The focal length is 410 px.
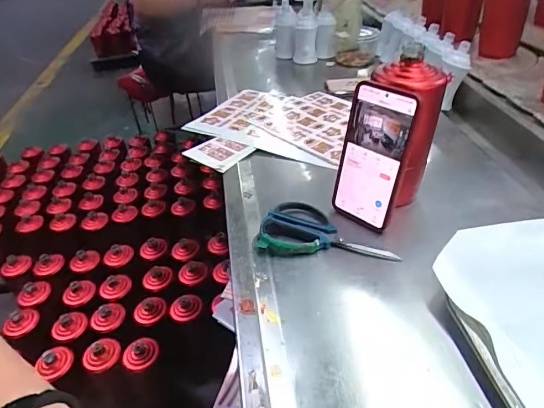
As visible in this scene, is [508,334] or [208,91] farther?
[208,91]

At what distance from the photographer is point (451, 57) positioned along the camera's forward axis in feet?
2.60

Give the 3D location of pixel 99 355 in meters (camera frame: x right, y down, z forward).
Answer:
(-0.370, 0.324, 0.881)

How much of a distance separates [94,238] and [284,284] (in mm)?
966

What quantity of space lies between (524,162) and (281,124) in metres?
0.40

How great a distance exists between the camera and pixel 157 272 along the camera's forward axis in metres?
1.05

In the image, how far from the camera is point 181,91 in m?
1.62

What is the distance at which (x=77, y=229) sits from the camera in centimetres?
124.6

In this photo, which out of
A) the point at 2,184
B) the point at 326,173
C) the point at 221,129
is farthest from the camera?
the point at 2,184

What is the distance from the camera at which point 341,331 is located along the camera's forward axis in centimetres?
39.6

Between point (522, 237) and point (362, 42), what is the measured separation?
2.583ft

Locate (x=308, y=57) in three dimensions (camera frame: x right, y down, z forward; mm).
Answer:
(99, -393, 1104)

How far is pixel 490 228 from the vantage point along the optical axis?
1.508 ft

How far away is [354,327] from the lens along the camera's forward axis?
39.9cm

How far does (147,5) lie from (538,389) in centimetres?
150.1

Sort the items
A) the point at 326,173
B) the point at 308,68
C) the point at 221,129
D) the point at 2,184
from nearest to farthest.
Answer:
the point at 326,173
the point at 221,129
the point at 308,68
the point at 2,184

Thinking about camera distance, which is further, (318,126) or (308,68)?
(308,68)

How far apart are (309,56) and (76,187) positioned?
34.69 inches

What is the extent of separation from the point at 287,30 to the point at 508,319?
35.12 inches

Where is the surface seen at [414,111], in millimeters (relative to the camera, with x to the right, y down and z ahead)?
(153, -98, 439)

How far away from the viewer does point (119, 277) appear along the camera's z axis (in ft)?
3.46

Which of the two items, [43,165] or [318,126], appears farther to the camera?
[43,165]

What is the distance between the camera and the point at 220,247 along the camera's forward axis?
111.1 centimetres
